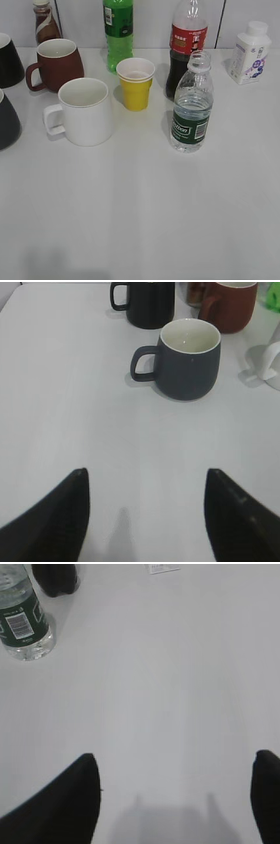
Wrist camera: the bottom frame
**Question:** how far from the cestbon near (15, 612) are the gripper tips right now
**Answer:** About 11.5in straight-line.

